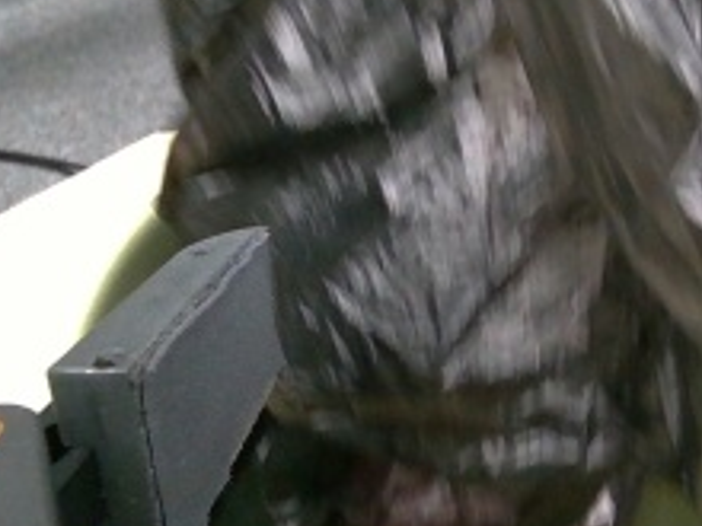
point column 30, row 109 vs point column 173, row 463 depth delta:
55.4 inches
nearer to lens (point column 100, row 231 / point column 11, row 119):
point column 100, row 231
straight-line distance point column 113, row 218 to point column 100, row 231:
0.5 inches
camera range to point column 74, row 256:
18.1 inches
point column 27, row 14 to point column 173, row 463 straight line:
72.2 inches
more distant of point column 113, row 218 / point column 27, row 14:
point column 27, row 14
